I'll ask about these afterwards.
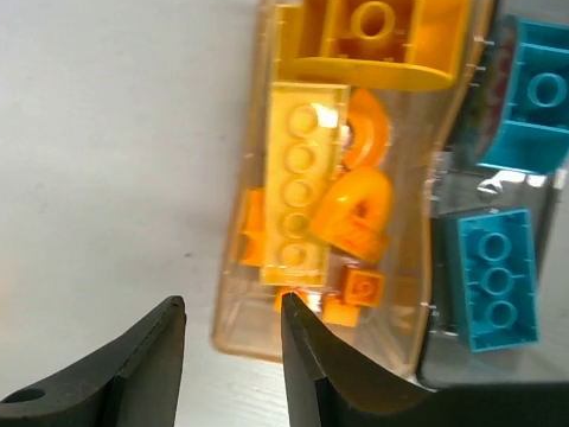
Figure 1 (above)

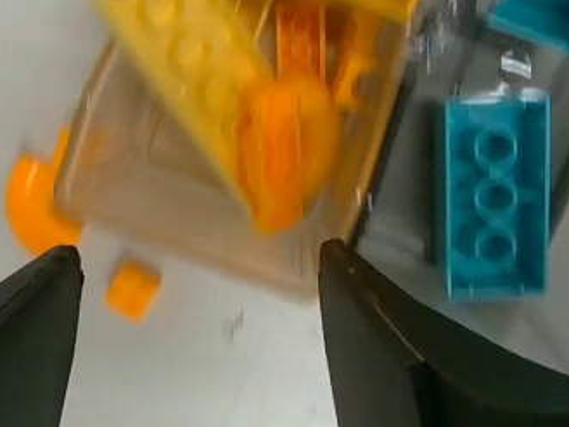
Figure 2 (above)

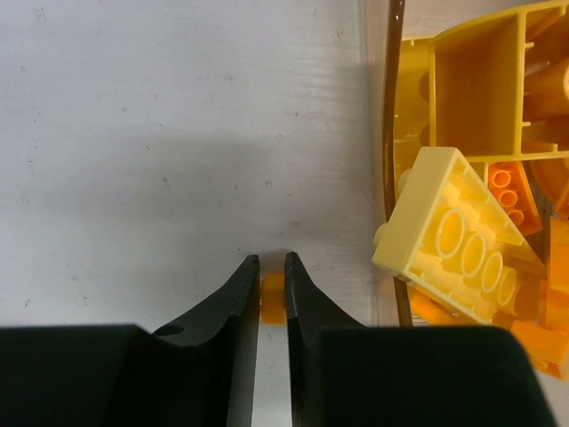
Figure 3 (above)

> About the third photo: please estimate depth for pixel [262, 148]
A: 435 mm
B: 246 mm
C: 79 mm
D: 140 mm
D
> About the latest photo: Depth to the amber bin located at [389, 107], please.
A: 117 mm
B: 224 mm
A
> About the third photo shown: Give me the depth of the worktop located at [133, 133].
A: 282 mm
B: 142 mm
B
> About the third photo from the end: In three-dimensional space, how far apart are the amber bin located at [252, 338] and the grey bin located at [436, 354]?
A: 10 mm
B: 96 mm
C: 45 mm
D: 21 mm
B
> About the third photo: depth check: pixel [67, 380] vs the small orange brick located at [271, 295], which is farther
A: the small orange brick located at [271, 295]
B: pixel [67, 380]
A
